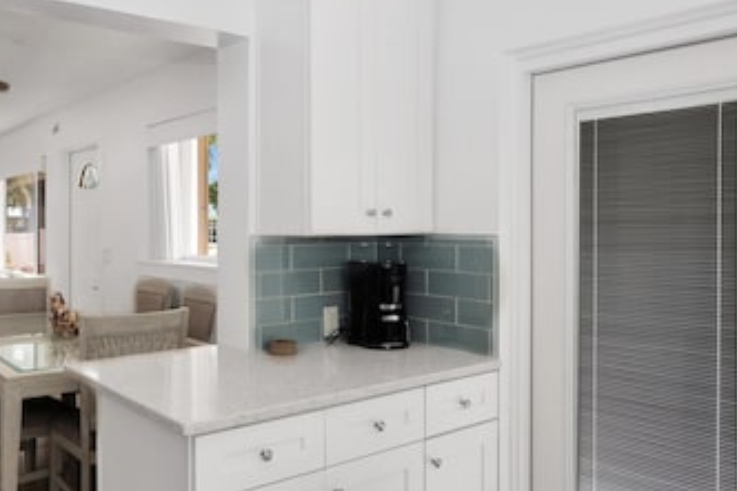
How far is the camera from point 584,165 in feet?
7.50

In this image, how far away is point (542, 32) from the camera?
2253 millimetres

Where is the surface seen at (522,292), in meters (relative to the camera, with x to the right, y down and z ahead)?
(0.53, 0.16, 2.40)

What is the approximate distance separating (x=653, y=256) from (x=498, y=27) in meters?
0.94

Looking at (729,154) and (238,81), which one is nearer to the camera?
(729,154)

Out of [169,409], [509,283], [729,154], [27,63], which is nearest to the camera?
[169,409]

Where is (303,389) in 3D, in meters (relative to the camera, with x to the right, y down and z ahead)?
(-0.20, 0.41, 1.86)

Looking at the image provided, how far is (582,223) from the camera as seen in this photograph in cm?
230

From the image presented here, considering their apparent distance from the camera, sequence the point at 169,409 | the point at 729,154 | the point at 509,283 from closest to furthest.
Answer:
1. the point at 169,409
2. the point at 729,154
3. the point at 509,283

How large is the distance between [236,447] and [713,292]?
1.43 m

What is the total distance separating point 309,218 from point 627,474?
131cm

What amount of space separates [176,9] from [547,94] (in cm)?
131

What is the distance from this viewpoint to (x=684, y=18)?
1.97 m

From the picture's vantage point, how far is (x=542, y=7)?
2259 mm

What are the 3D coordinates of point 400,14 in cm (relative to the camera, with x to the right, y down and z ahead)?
(11, -86, 244)

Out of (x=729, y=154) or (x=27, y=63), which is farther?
(x=27, y=63)

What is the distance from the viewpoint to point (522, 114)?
2.39 meters

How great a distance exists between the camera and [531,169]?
2404 mm

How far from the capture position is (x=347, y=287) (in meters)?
2.72

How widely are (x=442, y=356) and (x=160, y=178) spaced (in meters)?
3.05

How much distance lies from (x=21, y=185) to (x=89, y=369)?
22.6 feet

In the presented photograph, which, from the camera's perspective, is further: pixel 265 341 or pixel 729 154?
pixel 265 341

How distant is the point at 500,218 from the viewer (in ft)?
7.76
